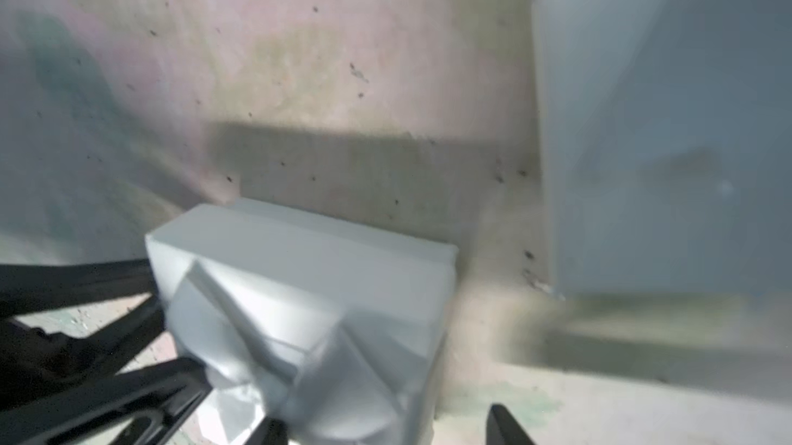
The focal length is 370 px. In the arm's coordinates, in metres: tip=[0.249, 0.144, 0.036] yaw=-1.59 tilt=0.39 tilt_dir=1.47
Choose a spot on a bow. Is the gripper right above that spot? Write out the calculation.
Bow: pixel (303, 384)
Spot straight below the gripper: (381, 422)
Gap right in the picture ≈ -0.013 m
Gap up in the picture ≈ 0.020 m
Picture right, in the arm's axes = (cos(yaw), sin(yaw)) = (cos(-1.59), sin(-1.59)) = (-0.019, -1.000)
Picture up, in the arm's axes = (-sin(yaw), cos(yaw)) = (1.000, -0.019)
Move = gap right × picture right + gap up × picture up = -0.013 × (-0.019, -1.000) + 0.020 × (1.000, -0.019) = (0.020, 0.013) m
New position = tip + move = (0.249, 0.144) + (0.020, 0.013) = (0.269, 0.157) m
Distance to move = √(0.020² + 0.013²) = 0.024 m
Lined up (within 0.02 m)? 0.024 ≥ 0.02, so no
